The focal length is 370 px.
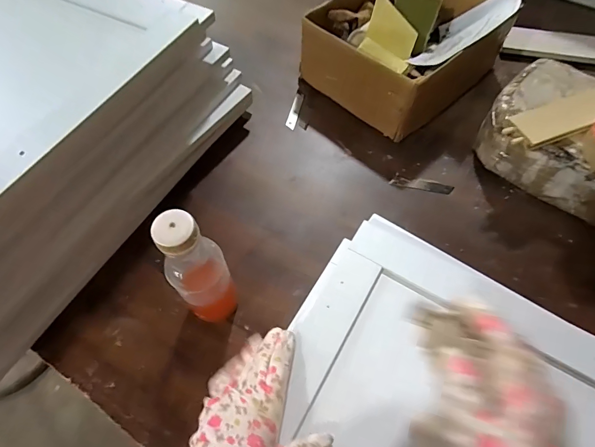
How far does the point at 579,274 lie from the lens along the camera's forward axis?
52.6cm

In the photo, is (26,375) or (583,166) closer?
(583,166)

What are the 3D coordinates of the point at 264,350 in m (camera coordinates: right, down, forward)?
(-0.033, 0.128, 0.370)

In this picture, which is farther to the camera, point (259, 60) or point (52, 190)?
point (259, 60)

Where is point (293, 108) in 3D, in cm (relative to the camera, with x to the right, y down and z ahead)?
(-0.8, -20.8, 66.6)

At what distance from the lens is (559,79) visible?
1.842 ft

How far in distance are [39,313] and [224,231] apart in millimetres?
253

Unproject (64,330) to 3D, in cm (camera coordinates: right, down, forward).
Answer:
(-30.8, 14.1, 48.7)

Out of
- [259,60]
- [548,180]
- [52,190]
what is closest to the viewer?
[52,190]

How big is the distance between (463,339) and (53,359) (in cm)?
48.4

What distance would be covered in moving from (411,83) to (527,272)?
317 mm

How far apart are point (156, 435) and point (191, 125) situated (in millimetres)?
412

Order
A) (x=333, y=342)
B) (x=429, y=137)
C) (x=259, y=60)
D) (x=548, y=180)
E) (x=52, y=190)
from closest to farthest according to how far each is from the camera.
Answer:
(x=333, y=342)
(x=52, y=190)
(x=548, y=180)
(x=429, y=137)
(x=259, y=60)

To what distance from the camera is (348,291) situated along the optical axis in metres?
0.40

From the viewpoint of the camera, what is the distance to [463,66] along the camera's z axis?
59.8cm

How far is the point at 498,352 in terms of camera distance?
0.792 feet

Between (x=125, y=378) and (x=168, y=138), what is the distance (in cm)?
32.3

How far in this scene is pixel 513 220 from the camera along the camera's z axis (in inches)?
21.99

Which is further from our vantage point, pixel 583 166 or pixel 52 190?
pixel 583 166

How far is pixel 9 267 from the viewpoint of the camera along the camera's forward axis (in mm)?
420

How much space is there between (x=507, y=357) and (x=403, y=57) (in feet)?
1.81

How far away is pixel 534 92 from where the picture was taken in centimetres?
55.2

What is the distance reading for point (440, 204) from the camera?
0.57 m
